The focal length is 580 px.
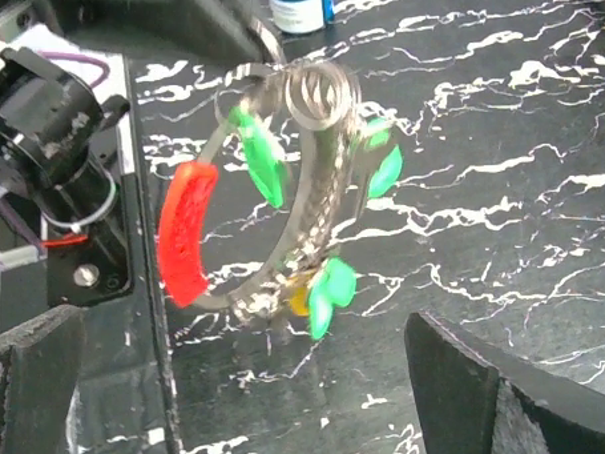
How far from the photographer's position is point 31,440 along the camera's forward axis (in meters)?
0.110

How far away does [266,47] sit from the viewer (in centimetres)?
18.6

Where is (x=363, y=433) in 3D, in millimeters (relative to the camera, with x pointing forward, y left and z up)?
(366, -39, -132)

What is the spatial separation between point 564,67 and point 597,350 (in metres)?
0.268

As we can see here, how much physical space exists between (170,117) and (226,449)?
31.8 cm

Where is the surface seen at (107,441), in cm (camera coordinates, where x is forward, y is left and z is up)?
(38.1, 13.4, -14.6)

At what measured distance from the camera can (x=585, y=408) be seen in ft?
0.261

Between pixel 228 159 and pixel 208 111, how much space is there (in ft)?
0.222

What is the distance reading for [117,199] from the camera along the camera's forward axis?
1.600ft

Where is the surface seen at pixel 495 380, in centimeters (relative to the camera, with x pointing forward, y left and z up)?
(9.3, -3.1, -2.5)

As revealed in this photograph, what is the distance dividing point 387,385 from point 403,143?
21.3 cm

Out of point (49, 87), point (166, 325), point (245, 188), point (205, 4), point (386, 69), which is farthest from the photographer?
point (386, 69)

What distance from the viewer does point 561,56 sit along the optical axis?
534 mm

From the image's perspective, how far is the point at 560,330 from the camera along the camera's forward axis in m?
0.390

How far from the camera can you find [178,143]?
20.86 inches

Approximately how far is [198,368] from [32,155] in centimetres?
18.2

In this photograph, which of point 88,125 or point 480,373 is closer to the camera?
point 480,373

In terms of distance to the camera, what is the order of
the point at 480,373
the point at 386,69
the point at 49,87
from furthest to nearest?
the point at 386,69 > the point at 49,87 > the point at 480,373

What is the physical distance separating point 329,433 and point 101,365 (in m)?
0.174

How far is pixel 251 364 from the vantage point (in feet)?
1.314

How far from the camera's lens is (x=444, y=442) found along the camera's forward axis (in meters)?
0.117

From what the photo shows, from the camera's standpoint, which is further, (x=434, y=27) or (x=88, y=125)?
(x=434, y=27)

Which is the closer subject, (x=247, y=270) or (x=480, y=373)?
(x=480, y=373)
